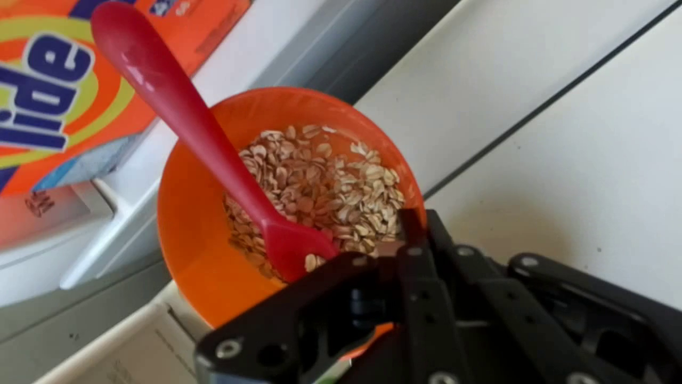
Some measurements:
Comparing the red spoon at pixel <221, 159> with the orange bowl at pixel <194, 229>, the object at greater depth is the orange bowl.
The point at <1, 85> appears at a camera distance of 20.0 cm.
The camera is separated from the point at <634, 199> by 24.1 cm.
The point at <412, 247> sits 12.9 cm from the camera.
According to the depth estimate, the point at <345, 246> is 18.8 cm from the camera.
